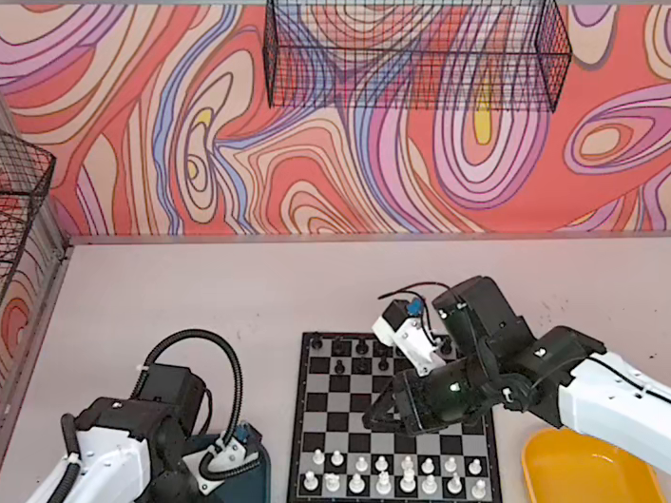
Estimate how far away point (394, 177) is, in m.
1.193
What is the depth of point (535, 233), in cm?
128.6
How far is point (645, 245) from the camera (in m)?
1.264
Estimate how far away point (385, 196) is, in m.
1.221
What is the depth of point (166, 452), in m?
0.627
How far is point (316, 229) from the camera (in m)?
1.270
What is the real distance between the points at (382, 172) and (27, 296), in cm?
63.8
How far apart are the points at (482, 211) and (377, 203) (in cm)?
18.8
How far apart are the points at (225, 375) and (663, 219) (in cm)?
89.0
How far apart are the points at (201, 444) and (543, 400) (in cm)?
37.1
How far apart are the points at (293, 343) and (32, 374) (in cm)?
39.5
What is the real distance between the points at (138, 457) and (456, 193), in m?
0.799
